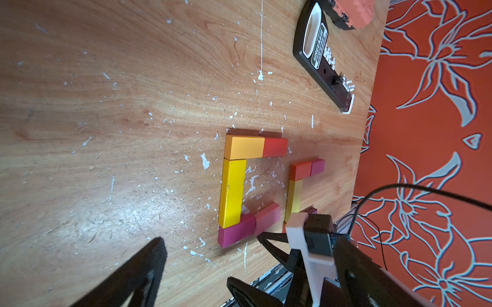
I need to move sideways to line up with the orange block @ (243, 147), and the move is 0.7 cm left.
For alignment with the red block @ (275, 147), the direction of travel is right.
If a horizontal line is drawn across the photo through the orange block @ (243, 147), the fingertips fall below it.
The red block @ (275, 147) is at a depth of 28.0 cm.
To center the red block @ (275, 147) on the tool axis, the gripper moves 4.4 cm right and 3.6 cm down.
